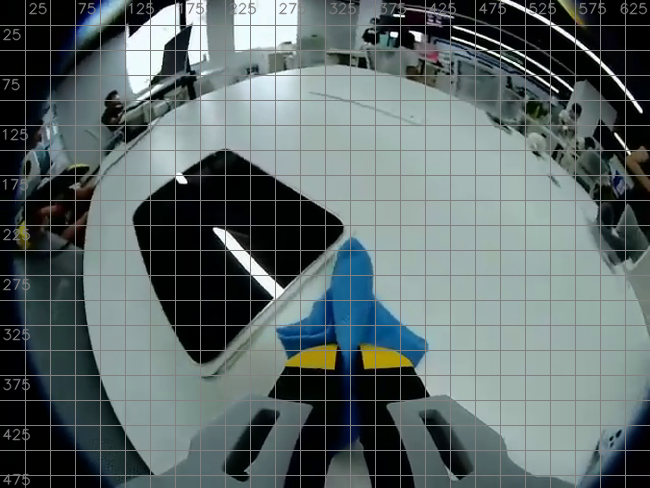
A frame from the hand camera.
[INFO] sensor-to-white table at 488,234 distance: 7.4 inches.
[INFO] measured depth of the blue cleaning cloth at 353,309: 4.5 inches.
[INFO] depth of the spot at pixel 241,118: 12.9 inches.
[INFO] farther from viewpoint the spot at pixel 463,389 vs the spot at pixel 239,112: The spot at pixel 239,112.
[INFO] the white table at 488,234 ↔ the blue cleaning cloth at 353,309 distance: 6.9 inches.
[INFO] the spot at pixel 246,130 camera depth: 11.4 inches.
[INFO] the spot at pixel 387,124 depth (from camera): 12.6 inches.
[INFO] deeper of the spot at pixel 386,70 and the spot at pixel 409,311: The spot at pixel 386,70.
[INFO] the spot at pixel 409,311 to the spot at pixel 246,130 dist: 13.5 inches.
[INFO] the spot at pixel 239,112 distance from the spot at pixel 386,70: 71.1 inches.
